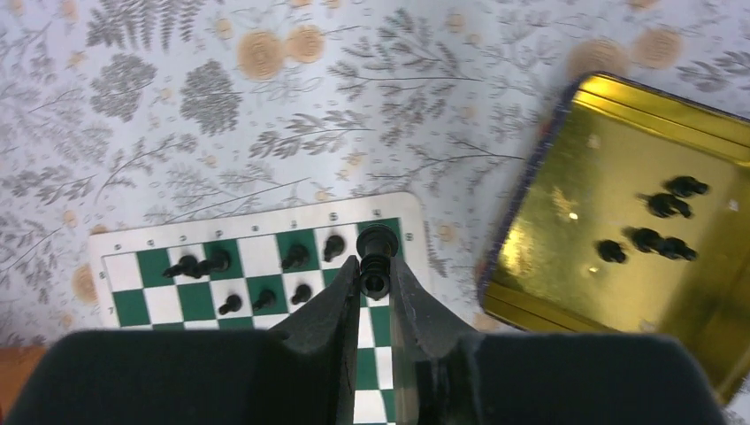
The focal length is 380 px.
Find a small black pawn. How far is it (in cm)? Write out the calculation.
Location: (188, 260)
Edge pixels: (166, 277), (195, 256)
Apparent span = √((195 − 166)² + (277 − 256)²) = 36 px
Real span ≈ 3.1 cm
Distance = focal length × real span ÷ apparent span = 380 × 3.1 ÷ 36 = 32.7 cm
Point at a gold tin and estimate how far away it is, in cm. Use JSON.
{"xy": [633, 137], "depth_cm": 27.3}
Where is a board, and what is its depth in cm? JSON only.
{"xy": [149, 301], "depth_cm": 37.1}
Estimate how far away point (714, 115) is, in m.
0.23
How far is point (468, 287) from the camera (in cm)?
31.4
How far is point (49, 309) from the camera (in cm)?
39.7
